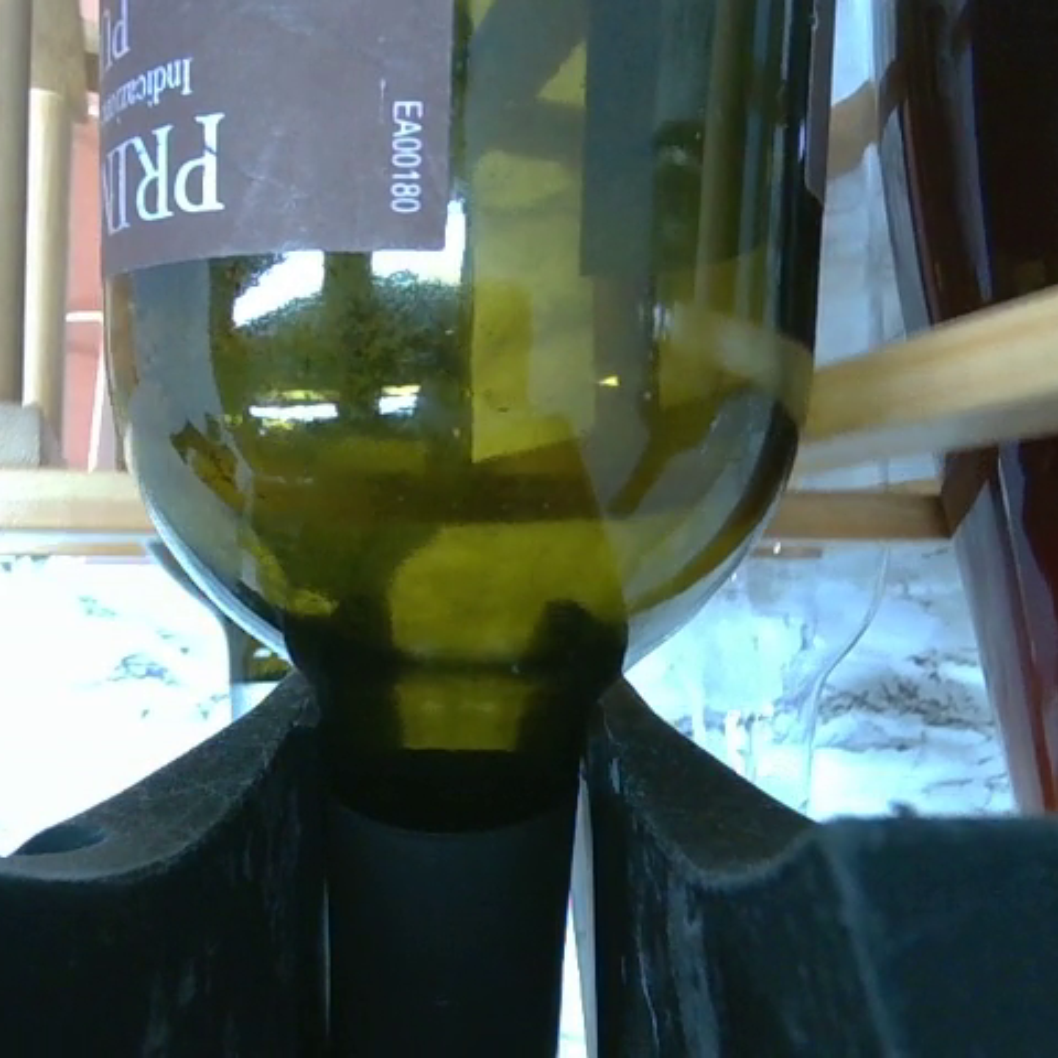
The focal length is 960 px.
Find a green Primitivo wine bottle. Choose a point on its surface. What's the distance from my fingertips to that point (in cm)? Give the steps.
Where the fingertips would meet: pixel (469, 657), depth ≈ 14.9 cm
Green Primitivo wine bottle: pixel (461, 208), depth ≈ 8.5 cm
Forward = object depth - fingertip depth = 8.5 - 14.9 = -6.4 cm
Right of the fingertips ≈ 0.2 cm
Down from the fingertips ≈ -4.8 cm
Distance = √(forward² + right² + down²) = √((-6.4)² + 0.2² + (-4.8)²) = 8.0 cm
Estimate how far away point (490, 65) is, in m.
0.08
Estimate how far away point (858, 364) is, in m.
0.10
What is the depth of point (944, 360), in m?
0.09
